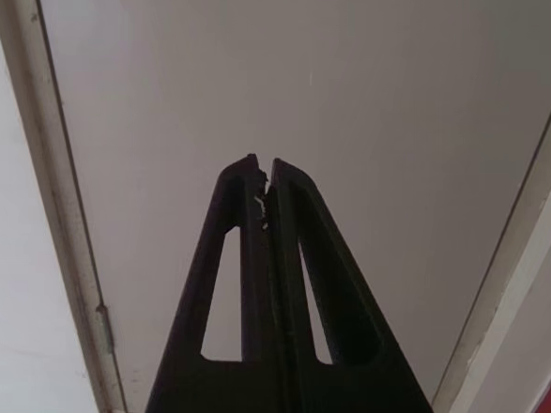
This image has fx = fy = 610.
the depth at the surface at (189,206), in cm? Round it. 72 centimetres
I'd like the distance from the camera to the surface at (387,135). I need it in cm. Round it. 66 centimetres
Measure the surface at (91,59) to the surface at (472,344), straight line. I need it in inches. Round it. 25 inches
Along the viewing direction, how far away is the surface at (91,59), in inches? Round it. 23 inches
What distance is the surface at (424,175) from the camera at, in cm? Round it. 69 centimetres
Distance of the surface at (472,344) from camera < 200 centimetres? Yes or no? Yes
